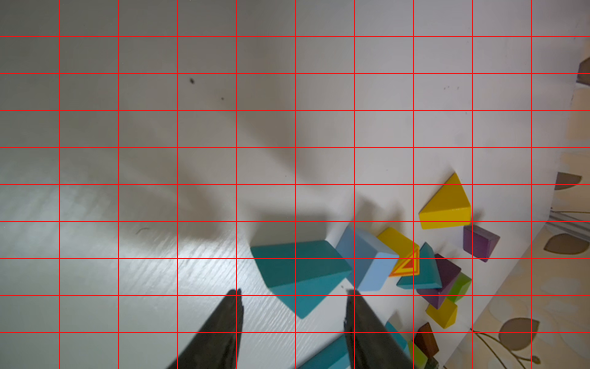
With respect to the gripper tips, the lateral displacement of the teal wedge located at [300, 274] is 0.3 centimetres to the right.
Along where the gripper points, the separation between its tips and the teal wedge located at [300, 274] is 1.4 centimetres.
